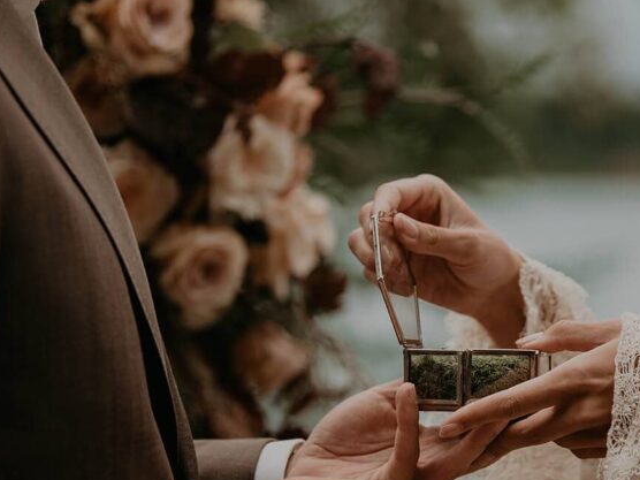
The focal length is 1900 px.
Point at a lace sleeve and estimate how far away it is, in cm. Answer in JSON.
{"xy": [522, 472], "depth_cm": 131.4}
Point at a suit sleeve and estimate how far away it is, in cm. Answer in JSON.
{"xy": [225, 472], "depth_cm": 122.3}
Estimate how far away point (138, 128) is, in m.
1.35
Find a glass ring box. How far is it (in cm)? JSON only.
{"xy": [440, 364], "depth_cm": 112.3}
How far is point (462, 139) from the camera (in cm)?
174.5
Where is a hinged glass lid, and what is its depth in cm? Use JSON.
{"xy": [396, 281], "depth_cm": 126.0}
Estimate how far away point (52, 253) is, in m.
0.95
